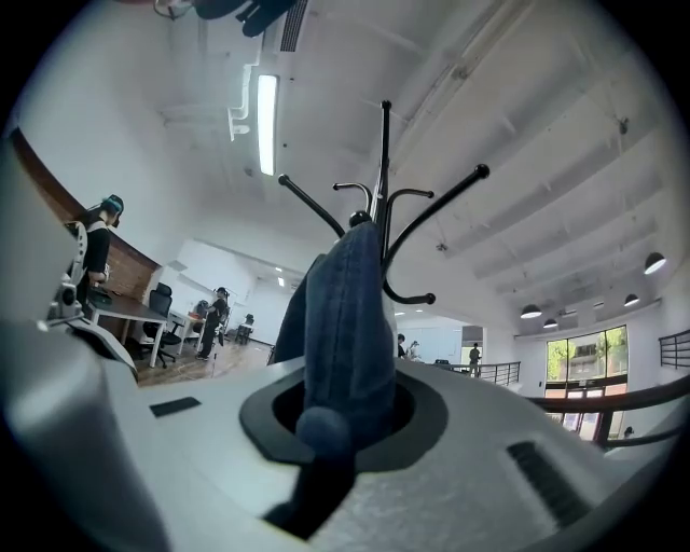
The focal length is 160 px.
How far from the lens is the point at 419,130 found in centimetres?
143.0

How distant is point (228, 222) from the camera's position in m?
2.621

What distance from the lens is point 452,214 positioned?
8.205 ft

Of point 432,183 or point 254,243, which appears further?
point 254,243

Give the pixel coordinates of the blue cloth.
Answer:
[343,322]

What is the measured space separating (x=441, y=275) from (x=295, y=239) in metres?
3.612

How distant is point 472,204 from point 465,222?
0.443 m

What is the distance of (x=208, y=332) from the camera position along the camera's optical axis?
2.755 meters

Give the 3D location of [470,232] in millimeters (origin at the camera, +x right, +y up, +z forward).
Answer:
(2511, 818, 2769)

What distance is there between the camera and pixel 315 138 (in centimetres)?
179.7

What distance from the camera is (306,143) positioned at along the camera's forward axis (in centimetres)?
187.8

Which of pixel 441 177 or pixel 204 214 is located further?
pixel 204 214

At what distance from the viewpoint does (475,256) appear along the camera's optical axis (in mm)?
3380

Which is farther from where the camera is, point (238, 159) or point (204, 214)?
point (204, 214)

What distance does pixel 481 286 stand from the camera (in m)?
4.029

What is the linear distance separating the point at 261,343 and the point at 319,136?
6.411 m

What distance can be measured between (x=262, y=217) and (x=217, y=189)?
1.180 meters

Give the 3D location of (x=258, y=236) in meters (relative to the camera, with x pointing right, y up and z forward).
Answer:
(-1.654, 0.682, 2.810)
